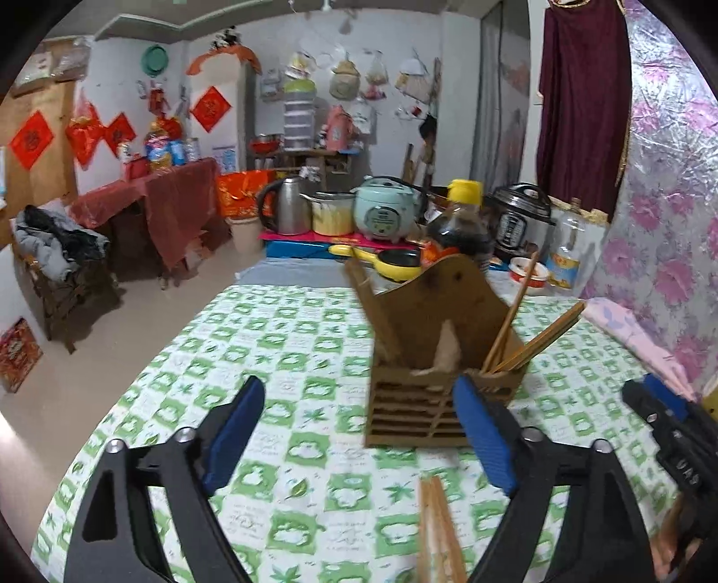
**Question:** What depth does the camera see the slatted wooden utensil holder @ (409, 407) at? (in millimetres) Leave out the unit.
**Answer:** 240

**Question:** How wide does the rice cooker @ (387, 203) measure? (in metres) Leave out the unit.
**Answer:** 0.218

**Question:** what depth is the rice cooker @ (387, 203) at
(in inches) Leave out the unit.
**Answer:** 33.8

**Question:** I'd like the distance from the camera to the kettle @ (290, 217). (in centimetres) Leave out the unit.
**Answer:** 95.9

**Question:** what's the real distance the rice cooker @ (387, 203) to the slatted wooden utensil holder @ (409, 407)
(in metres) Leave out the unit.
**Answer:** 0.754

